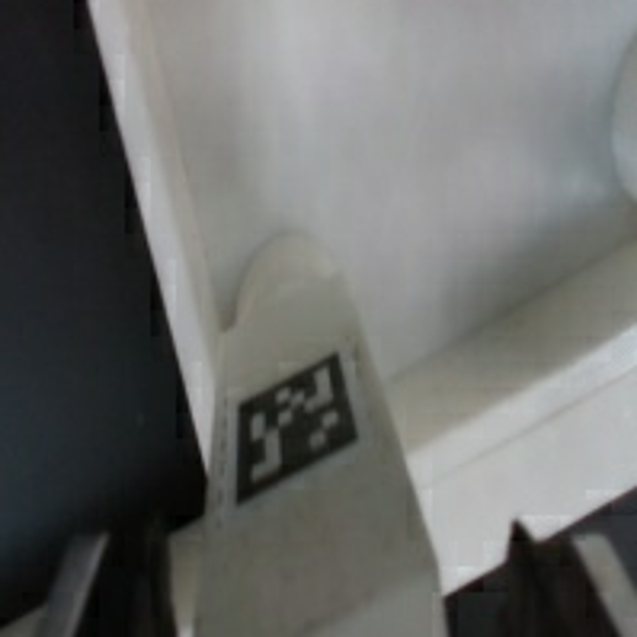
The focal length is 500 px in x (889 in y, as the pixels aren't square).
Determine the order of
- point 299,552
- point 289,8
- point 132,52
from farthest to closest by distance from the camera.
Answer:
point 289,8 > point 132,52 > point 299,552

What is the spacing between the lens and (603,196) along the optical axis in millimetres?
154

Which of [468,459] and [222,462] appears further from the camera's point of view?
[468,459]

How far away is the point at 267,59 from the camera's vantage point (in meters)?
0.136

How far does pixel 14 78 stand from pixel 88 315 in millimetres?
40

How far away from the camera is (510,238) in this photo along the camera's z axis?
0.153 meters

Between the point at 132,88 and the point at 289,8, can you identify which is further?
the point at 289,8

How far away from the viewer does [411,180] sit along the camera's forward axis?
0.146 m

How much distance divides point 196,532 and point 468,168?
10.3cm

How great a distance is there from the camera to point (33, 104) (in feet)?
0.433

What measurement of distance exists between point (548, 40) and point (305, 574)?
118 millimetres

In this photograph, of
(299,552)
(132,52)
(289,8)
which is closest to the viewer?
(299,552)

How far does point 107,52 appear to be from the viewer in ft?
0.348

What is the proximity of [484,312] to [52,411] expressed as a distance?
0.429ft

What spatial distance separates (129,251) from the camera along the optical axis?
0.467ft

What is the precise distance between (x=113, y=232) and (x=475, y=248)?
4.14 inches

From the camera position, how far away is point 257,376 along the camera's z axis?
4.06 inches

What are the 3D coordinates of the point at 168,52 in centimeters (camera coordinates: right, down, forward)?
(-4.0, -3.9, 13.2)

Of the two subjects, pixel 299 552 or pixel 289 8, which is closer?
pixel 299 552

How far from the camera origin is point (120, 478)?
0.155 meters

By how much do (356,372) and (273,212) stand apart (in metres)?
0.058

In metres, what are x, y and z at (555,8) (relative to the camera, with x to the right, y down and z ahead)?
(0.066, -0.049, 0.142)

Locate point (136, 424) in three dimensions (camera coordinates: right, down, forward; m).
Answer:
(-0.055, 0.018, 0.152)
